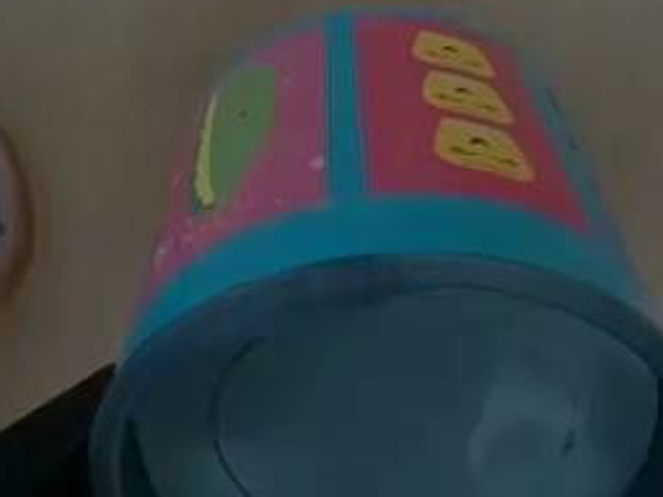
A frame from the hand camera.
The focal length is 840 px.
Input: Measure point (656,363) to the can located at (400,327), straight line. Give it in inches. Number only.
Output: 1.0
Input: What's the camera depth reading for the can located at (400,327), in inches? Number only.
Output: 3.5
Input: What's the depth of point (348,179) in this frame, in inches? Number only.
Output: 3.2
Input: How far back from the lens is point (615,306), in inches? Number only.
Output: 2.9
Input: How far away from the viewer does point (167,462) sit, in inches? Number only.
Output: 3.7
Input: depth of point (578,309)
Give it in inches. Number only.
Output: 2.9
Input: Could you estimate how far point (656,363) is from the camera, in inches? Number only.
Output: 3.1
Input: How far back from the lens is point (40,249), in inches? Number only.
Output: 5.9
